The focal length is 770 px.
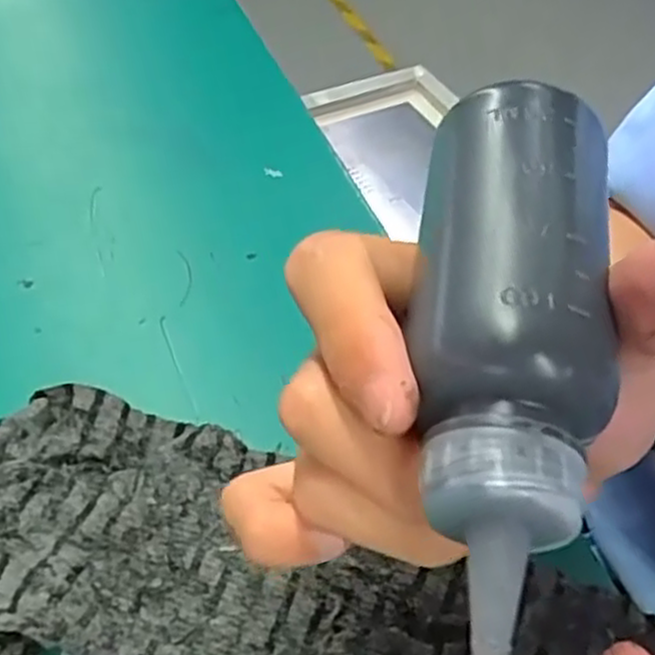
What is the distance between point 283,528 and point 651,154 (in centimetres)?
26.8

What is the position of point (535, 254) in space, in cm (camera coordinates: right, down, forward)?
(4.0, -1.4, 14.4)

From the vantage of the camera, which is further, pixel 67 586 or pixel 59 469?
pixel 59 469

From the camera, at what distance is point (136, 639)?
0.247 m

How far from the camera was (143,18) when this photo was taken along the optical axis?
0.482 m

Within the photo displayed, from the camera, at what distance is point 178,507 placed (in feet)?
0.879

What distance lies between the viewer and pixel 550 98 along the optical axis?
16.9cm

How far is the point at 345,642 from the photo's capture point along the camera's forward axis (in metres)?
0.237

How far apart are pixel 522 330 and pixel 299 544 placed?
0.081 meters

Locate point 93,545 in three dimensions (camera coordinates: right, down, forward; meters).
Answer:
(-0.076, 0.071, 0.261)

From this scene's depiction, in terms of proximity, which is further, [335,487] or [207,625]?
[207,625]

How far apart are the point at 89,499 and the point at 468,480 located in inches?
6.99

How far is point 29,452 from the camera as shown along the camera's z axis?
276mm

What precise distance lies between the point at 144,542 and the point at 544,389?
17.0 centimetres

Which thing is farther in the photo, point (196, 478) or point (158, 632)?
point (196, 478)

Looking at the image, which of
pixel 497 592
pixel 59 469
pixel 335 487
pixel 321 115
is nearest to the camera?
pixel 497 592

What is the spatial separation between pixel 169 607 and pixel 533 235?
175 mm

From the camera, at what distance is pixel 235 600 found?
25.2 centimetres

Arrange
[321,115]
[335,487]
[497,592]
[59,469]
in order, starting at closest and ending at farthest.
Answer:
[497,592]
[335,487]
[59,469]
[321,115]

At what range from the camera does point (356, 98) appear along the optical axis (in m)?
1.060

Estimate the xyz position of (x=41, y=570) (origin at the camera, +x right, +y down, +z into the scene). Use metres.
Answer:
(-0.088, 0.075, 0.250)

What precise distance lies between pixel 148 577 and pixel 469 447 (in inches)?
6.26

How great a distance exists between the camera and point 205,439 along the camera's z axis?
0.935 ft
